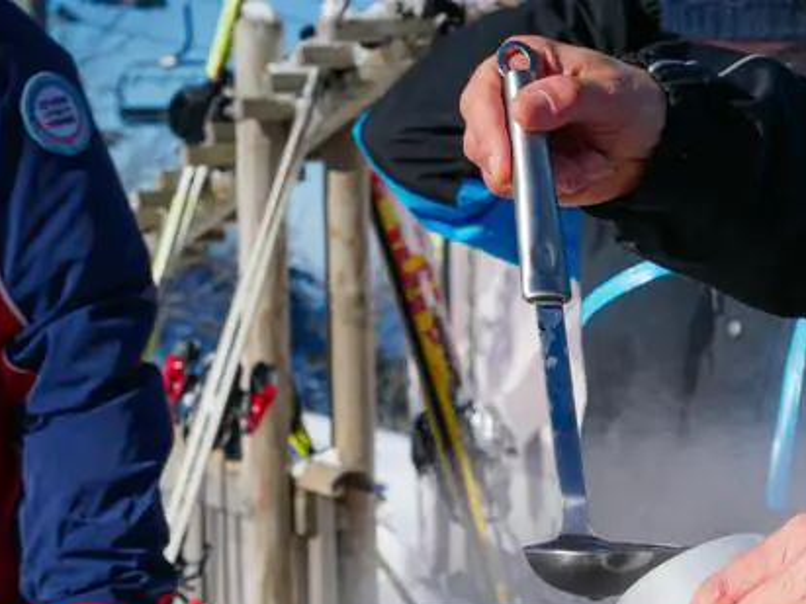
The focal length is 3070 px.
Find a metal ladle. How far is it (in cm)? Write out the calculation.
Position in the image: (548, 303)
Endpoints: (509, 42), (595, 597)
Size in the image = sqrt((595 - 509)^2 + (597 - 42)^2) = 562 px
Real size ≈ 32.6 cm
Distance = focal length * real size / size in the image = 3070 * 32.6 / 562 = 178.1 cm
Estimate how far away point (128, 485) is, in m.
2.68
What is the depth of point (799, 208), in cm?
204.2
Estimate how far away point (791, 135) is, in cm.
202.9
